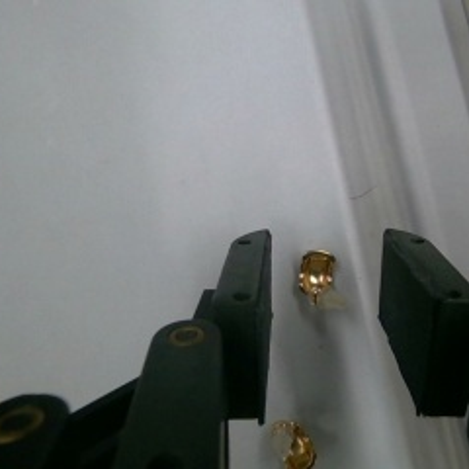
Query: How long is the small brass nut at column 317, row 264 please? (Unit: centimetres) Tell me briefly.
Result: Around 1.4 centimetres, longest side.
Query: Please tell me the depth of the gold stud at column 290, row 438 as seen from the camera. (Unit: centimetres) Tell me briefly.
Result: Roughly 11.4 centimetres.
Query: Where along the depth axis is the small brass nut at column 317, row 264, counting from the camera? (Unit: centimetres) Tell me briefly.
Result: 11.8 centimetres or so.
